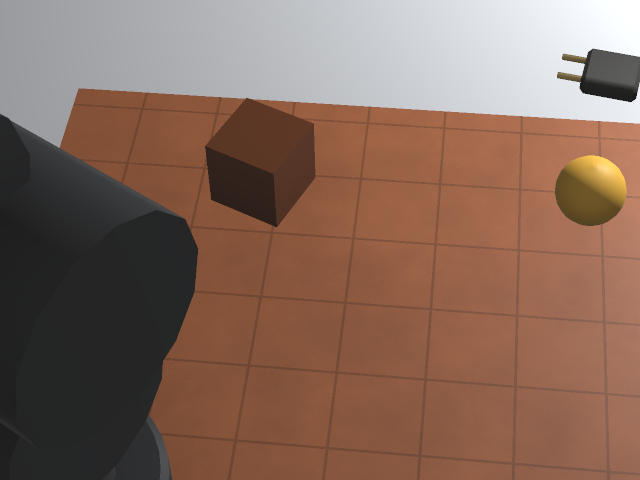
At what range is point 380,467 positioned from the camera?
75.6 centimetres

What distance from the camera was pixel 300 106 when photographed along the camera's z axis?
93.9 centimetres

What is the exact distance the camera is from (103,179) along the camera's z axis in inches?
20.32

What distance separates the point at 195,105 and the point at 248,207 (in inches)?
4.23

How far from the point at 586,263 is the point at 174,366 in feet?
0.83

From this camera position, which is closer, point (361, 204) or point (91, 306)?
point (91, 306)

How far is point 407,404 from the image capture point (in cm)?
78.2

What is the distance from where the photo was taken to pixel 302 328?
2.685 feet

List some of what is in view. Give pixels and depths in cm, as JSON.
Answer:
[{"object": "charger", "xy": [606, 74], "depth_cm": 93.6}]

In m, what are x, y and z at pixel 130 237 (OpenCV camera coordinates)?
(-0.067, -0.001, 0.498)

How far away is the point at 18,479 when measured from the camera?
0.59 metres

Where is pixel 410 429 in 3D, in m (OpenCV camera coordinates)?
(0.050, 0.104, 0.772)

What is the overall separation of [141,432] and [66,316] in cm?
25.6

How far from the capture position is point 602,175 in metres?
0.84

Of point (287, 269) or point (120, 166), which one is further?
point (120, 166)

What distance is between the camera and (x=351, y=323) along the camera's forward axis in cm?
82.0

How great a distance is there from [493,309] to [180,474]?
0.21 m

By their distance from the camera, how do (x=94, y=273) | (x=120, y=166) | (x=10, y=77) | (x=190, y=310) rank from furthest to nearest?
1. (x=10, y=77)
2. (x=120, y=166)
3. (x=190, y=310)
4. (x=94, y=273)
